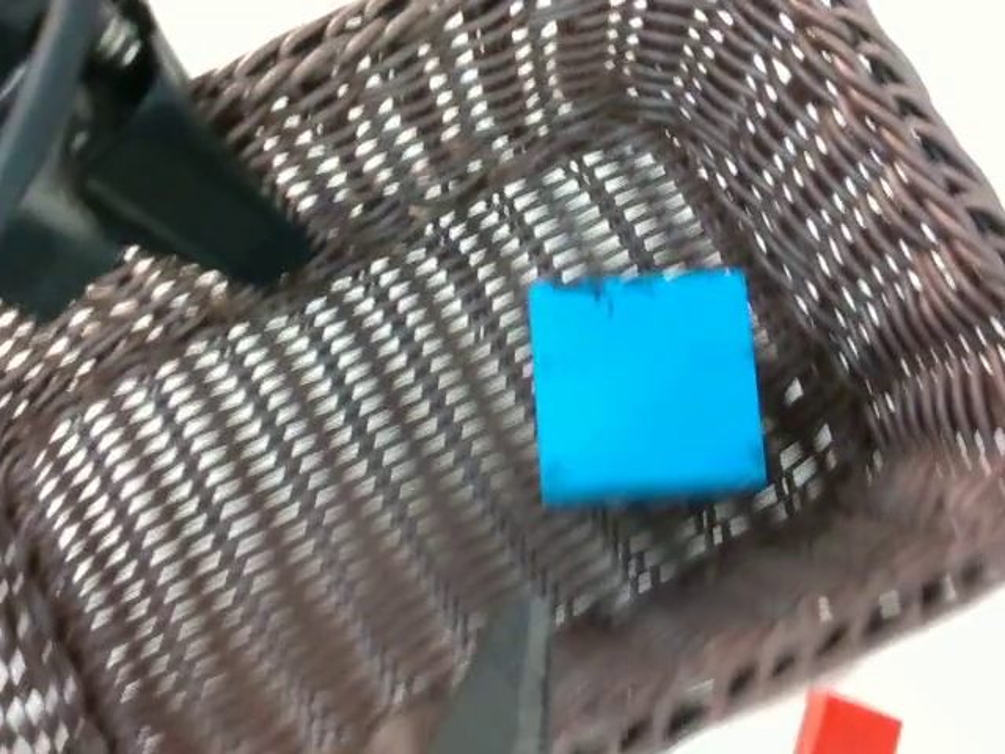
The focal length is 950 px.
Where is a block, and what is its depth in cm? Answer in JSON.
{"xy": [644, 385], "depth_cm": 21.7}
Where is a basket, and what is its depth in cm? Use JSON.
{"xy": [285, 473], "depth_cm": 34.4}
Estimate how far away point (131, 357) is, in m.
0.353
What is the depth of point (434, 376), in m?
0.351
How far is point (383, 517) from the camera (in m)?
0.339
